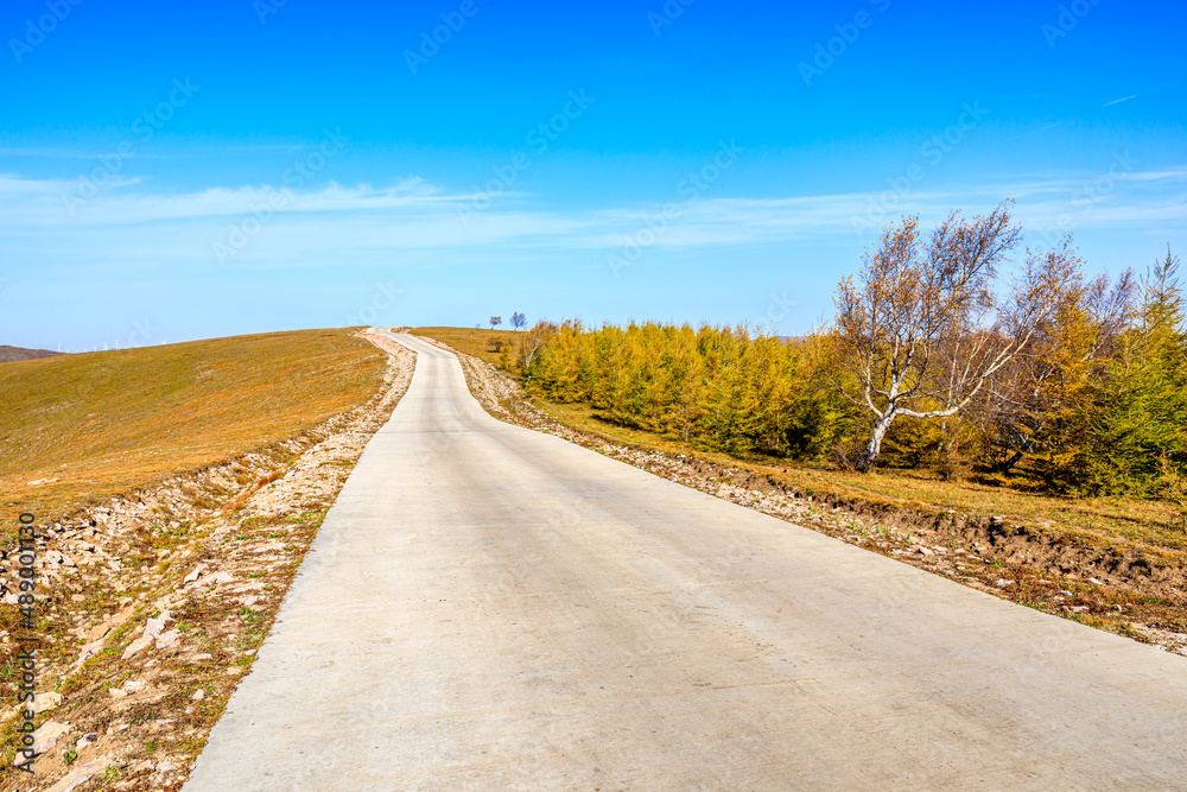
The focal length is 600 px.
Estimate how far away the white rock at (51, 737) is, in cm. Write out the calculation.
Opposite edges: (67, 722), (35, 754)
True span ≈ 32.8 cm
Apparent span = sqrt((67 - 35)^2 + (754 - 722)^2) = 45 px
Distance = focal length * true span / apparent span = 600 * 32.8 / 45 = 437.3 cm
